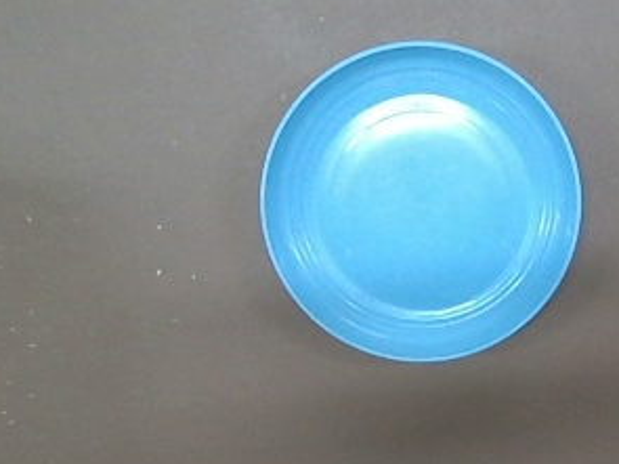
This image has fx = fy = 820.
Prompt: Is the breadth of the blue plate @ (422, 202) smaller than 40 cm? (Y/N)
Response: Y

